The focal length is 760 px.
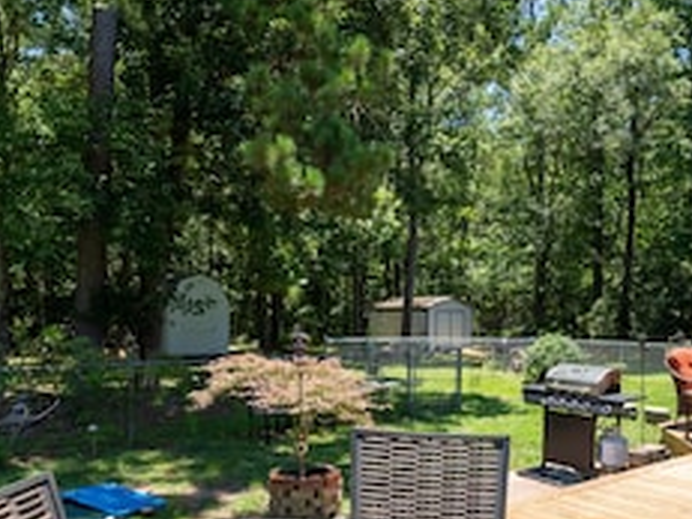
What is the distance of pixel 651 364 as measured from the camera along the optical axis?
44.6ft

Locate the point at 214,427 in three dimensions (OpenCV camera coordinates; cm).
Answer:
(-168, 220, 981)

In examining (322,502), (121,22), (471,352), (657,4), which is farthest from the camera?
(657,4)

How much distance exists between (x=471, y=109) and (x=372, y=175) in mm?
12069

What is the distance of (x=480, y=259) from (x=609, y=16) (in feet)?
31.3

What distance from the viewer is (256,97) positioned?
32.5 ft

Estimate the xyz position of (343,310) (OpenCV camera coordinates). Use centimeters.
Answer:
(-3, 210, 3013)

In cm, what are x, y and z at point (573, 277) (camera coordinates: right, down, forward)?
(804, 69, 2637)

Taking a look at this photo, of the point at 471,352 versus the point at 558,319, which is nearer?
the point at 471,352

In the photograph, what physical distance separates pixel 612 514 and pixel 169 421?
6.34 meters

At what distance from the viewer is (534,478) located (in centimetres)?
708

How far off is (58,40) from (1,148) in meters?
3.34

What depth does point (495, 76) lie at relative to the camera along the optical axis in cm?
1860

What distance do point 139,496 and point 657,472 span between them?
4.22 m

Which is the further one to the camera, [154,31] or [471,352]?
[471,352]

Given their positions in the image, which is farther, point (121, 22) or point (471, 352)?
point (471, 352)

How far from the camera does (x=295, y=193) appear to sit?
9.45 meters

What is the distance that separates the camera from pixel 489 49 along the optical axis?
1657 centimetres

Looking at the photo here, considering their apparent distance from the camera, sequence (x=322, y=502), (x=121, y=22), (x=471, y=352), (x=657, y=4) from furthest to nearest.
(x=657, y=4) > (x=471, y=352) > (x=121, y=22) > (x=322, y=502)

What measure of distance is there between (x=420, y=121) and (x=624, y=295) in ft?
35.3

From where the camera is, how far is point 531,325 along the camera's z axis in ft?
89.2

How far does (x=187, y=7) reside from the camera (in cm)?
1195

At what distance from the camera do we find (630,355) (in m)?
13.1
